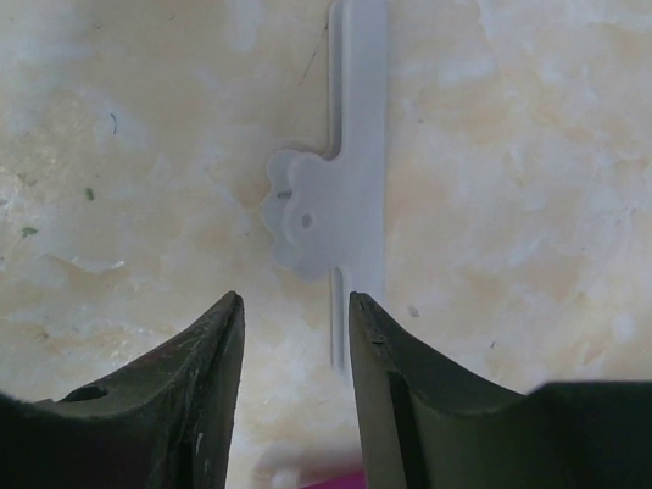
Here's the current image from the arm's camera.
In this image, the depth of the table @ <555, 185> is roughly 8.3 inches.
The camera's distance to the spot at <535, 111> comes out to 7.8 inches.
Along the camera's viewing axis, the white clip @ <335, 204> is 6.9 inches out.
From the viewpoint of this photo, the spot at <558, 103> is 7.9 inches away.
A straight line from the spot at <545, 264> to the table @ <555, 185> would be 1.4 inches long.
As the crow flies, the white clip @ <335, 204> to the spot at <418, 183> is 1.6 inches.
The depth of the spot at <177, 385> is 3.1 inches.
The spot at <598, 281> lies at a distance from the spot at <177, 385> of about 8.5 inches.
